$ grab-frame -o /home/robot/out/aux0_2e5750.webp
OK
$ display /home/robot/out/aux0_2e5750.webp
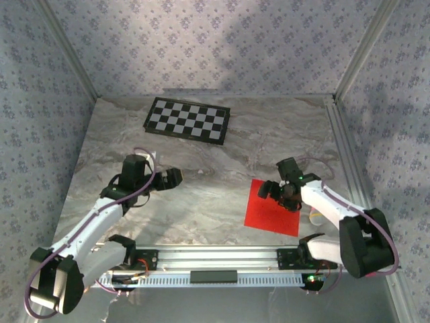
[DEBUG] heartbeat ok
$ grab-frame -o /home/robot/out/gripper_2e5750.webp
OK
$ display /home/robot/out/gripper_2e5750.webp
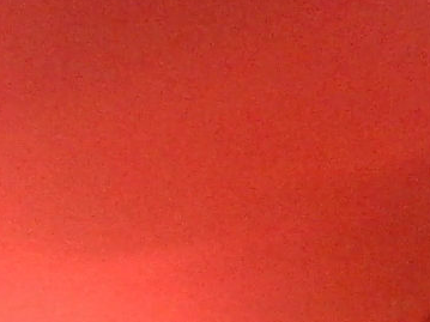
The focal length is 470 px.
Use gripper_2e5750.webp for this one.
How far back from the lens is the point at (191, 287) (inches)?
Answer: 4.0 inches.
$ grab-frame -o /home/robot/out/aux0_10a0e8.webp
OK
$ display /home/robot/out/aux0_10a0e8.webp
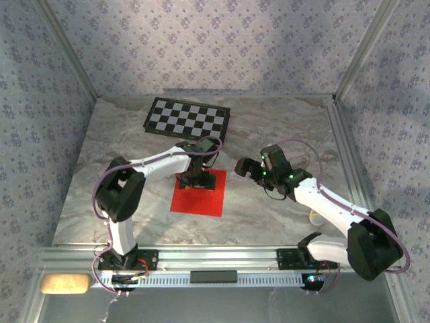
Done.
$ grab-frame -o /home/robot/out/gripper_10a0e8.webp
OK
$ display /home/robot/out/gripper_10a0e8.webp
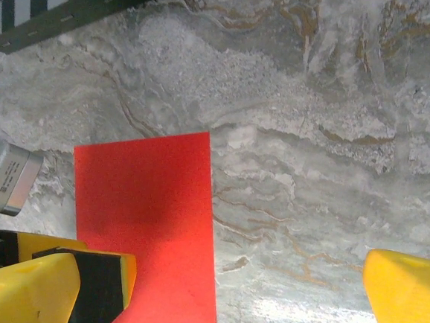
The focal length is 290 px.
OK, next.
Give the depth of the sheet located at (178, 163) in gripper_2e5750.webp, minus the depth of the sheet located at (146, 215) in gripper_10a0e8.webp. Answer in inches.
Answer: -6.8 inches.
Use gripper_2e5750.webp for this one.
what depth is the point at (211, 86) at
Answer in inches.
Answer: 3.5 inches.
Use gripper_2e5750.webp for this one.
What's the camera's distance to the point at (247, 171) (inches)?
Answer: 3.6 inches.
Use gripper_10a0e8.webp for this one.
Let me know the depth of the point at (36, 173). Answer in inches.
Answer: 7.6 inches.
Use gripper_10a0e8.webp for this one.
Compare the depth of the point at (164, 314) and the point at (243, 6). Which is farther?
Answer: The point at (164, 314).
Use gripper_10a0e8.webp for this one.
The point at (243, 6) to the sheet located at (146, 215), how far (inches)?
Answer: 7.5 inches.
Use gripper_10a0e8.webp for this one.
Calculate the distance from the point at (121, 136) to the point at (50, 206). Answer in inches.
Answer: 6.7 inches.
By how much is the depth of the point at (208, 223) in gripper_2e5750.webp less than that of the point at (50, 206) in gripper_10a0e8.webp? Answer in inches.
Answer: 10.9 inches.
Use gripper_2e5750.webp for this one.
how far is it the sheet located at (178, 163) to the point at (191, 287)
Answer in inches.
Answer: 1.1 inches.
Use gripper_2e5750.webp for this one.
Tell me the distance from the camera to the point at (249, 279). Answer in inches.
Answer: 3.9 inches.
